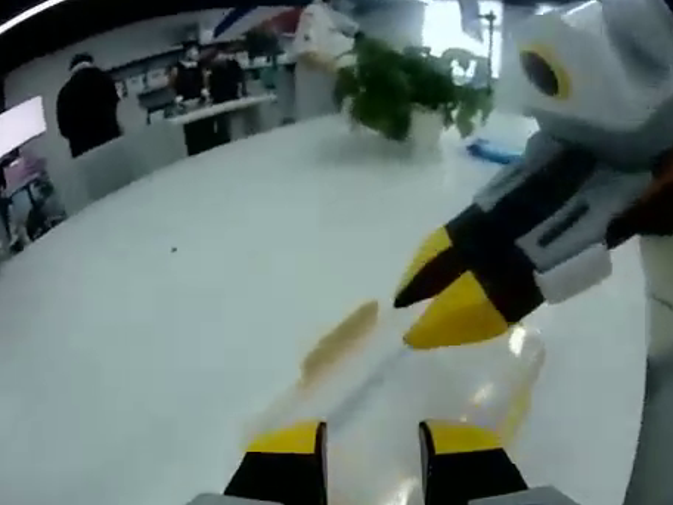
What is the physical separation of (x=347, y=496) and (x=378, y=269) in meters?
0.246

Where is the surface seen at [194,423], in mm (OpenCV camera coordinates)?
(-121, 134, 209)

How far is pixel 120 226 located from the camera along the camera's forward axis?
564mm

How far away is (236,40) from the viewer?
3168 mm

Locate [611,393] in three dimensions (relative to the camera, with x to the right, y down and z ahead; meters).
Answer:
(0.237, 0.120, 0.173)

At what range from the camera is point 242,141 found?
106.8cm

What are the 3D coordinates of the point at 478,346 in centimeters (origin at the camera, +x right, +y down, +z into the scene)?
(12.5, 8.2, 24.8)

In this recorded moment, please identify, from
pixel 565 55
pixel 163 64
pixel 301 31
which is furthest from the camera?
pixel 163 64

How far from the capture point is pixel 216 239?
17.90 inches

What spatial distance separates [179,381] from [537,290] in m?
0.284

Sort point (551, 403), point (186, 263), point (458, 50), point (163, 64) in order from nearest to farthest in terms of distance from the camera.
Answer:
point (551, 403) → point (186, 263) → point (458, 50) → point (163, 64)

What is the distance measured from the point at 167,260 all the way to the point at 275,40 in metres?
4.128

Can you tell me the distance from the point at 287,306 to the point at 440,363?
162 mm

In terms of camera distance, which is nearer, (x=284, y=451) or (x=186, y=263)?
(x=284, y=451)

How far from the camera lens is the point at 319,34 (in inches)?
47.34

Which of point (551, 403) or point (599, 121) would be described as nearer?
point (599, 121)

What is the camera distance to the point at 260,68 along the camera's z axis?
11.141ft

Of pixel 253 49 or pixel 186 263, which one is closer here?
pixel 186 263

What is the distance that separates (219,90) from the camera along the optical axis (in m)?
3.093

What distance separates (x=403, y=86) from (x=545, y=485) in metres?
0.684

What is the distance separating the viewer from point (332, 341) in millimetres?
272

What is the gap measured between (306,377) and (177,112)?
3542mm

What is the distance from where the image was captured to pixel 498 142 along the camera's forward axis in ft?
2.443
